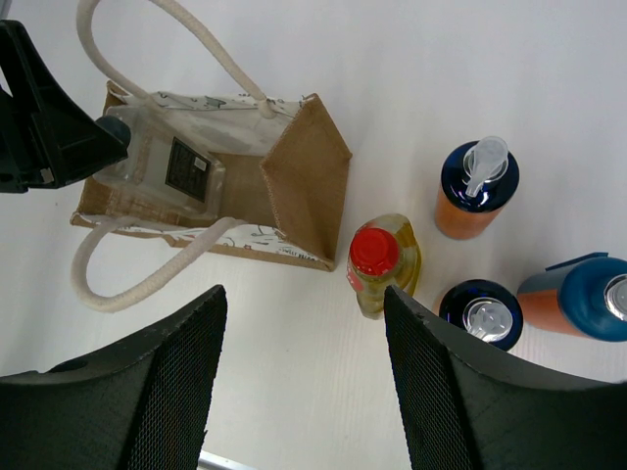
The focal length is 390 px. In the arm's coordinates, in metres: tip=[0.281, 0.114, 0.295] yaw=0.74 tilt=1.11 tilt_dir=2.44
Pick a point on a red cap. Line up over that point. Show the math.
Red cap: at (382, 258)
Going straight down, the gripper lands at: (359, 308)
Error right in the picture: about 0.025 m
Error up in the picture: about 0.024 m
Picture right, in the arm's axes = (cos(yaw), sin(yaw)) = (cos(0.74), sin(0.74)) = (0.738, 0.674)
Picture up, in the arm's axes = (-sin(yaw), cos(yaw)) = (-0.674, 0.738)
Move = error right * picture right + error up * picture up = 0.025 * (0.738, 0.674) + 0.024 * (-0.674, 0.738) = (0.002, 0.035) m
New position = tip + move = (0.281, 0.114) + (0.002, 0.035) = (0.283, 0.149) m
Distance to move = sqrt(0.002^2 + 0.035^2) = 0.035 m
Lined up before the move (within 0.02 m)? 0.035 >= 0.02, so no
